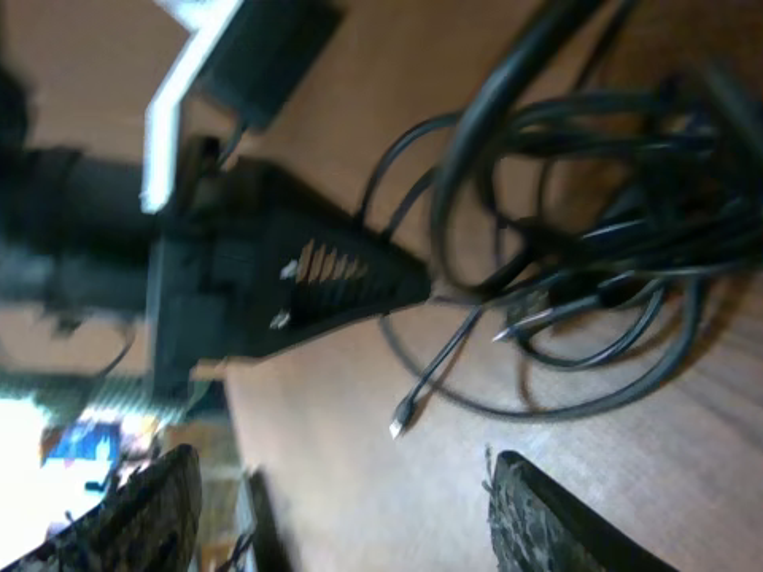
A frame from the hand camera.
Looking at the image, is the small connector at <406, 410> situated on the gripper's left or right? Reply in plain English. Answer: The side of the gripper that the small connector at <406, 410> is on is the right.
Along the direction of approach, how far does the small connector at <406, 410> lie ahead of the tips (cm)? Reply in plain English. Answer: In the gripper's forward direction, the gap from the tips to the small connector at <406, 410> measures 15.5 cm.
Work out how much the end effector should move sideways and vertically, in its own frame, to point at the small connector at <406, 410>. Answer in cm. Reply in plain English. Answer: The in-plane displacement from the gripper axis to the small connector at <406, 410> amounts to 3.0 cm to the right and 10.8 cm down.
